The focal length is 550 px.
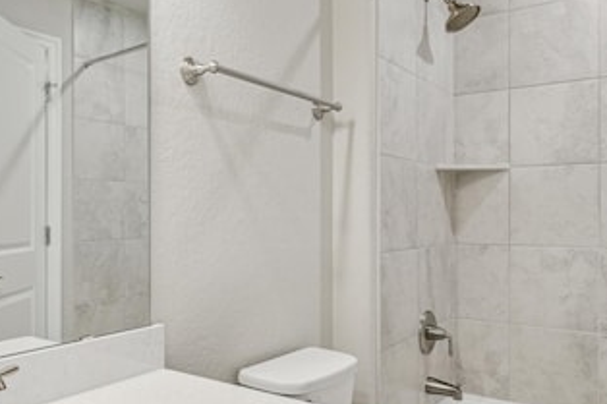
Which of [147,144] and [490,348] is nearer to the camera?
[147,144]

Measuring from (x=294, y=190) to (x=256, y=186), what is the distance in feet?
0.65

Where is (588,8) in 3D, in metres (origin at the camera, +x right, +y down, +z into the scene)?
(1.14, -0.78, 2.33)

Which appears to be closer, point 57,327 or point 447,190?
point 57,327

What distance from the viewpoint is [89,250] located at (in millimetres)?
1116

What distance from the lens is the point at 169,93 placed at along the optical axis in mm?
1283

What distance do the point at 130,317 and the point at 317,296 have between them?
794 mm

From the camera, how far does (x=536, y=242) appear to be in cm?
241

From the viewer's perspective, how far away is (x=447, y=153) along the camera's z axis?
99.2 inches

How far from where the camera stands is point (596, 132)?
2.30 meters

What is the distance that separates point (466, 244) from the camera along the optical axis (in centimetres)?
256

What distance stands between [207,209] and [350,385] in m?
0.68

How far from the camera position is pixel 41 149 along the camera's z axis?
3.37 ft

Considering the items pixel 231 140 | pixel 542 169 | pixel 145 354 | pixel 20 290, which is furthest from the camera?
pixel 542 169

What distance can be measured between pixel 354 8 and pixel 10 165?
1.31 metres

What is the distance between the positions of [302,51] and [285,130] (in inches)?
11.7

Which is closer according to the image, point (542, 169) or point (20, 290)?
point (20, 290)

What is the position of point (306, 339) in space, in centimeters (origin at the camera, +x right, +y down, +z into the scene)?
(0, 44, 177)

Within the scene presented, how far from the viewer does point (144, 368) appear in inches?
45.8

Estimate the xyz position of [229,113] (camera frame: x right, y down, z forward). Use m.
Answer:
(-0.20, -0.23, 1.46)

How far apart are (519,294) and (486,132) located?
728 mm

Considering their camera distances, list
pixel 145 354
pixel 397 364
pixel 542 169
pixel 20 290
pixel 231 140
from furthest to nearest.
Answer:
pixel 542 169, pixel 397 364, pixel 231 140, pixel 145 354, pixel 20 290

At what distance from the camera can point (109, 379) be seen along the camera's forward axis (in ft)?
3.58
